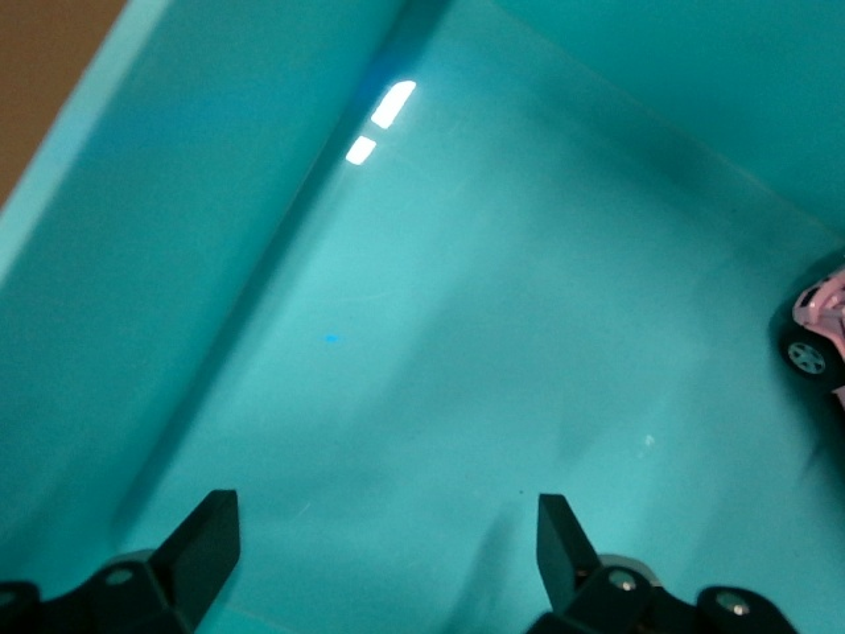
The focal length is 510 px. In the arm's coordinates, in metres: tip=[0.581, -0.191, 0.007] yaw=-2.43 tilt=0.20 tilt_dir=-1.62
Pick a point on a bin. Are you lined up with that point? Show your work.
Bin: at (436, 317)
Spot straight below the gripper: (388, 491)
Gap right in the image ≈ 0.017 m
Gap up in the image ≈ 0.061 m
Image right, in the arm's axes = (cos(yaw), sin(yaw)) = (cos(-2.43), sin(-2.43)) = (-0.757, -0.653)
Image up, in the arm's axes = (-sin(yaw), cos(yaw)) = (0.653, -0.757)
Move = gap right × image right + gap up × image up = 0.017 × (-0.757, -0.653) + 0.061 × (0.653, -0.757) = (0.027, -0.057) m
Goal = tip + move = (0.581, -0.191) + (0.027, -0.057) = (0.608, -0.248) m
Length of the move = √(0.027² + (-0.057)²) = 0.063 m
Lined up (within 0.02 m)? 0.063 ≥ 0.02, so no
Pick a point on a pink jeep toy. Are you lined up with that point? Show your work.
Pink jeep toy: at (821, 328)
Spot straight below the gripper: (388, 491)
Gap right in the image ≈ 0.152 m
Gap up in the image ≈ 0.055 m
Image right, in the arm's axes = (cos(yaw), sin(yaw)) = (cos(-2.43), sin(-2.43)) = (-0.757, -0.653)
Image up, in the arm's axes = (-sin(yaw), cos(yaw)) = (0.653, -0.757)
Move = gap right × image right + gap up × image up = 0.152 × (-0.757, -0.653) + 0.055 × (0.653, -0.757) = (-0.079, -0.141) m
Goal = tip + move = (0.581, -0.191) + (-0.079, -0.141) = (0.502, -0.332) m
Length of the move = √((-0.079)² + (-0.141)²) = 0.162 m
Lined up (within 0.02 m)? 0.162 ≥ 0.02, so no
